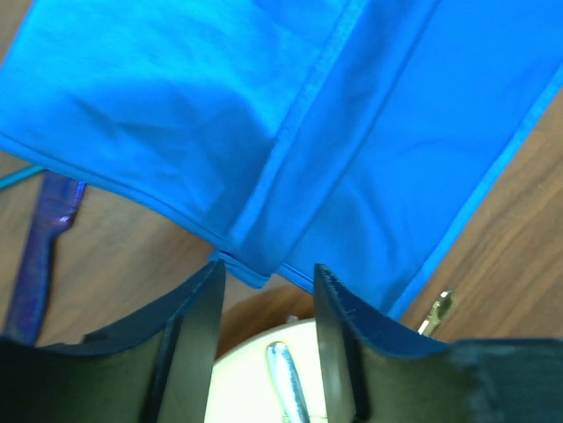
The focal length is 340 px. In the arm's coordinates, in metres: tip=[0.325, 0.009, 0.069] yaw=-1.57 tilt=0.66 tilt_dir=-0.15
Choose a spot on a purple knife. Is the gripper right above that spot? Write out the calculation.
Purple knife: pixel (62, 193)
Where the gripper would land: (262, 242)
Gap right in the image ≈ -0.106 m
Gap up in the image ≈ 0.028 m
Image right, in the arm's axes = (cos(yaw), sin(yaw)) = (cos(-1.57), sin(-1.57)) = (0.001, -1.000)
Image up, in the arm's axes = (-sin(yaw), cos(yaw)) = (1.000, 0.001)
Move = gap right × image right + gap up × image up = -0.106 × (0.001, -1.000) + 0.028 × (1.000, 0.001) = (0.028, 0.106) m
New position = tip + move = (0.325, 0.009) + (0.028, 0.106) = (0.353, 0.115) m
Distance to move = √(0.028² + 0.106²) = 0.110 m
Lined up (within 0.02 m)? 0.110 ≥ 0.02, so no
